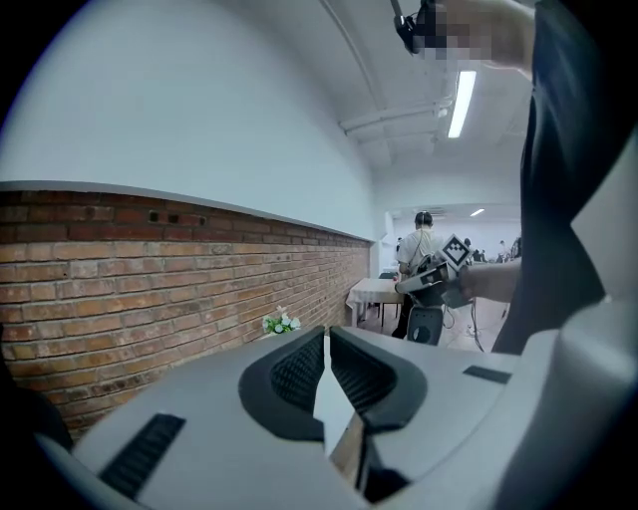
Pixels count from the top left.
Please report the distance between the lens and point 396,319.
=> 238.7 cm
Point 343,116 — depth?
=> 150.5 cm
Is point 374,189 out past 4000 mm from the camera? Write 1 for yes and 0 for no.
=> 0
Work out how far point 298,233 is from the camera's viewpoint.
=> 110.5 cm
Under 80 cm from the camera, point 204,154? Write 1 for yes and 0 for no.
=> 1
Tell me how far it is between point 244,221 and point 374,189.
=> 308.3 cm
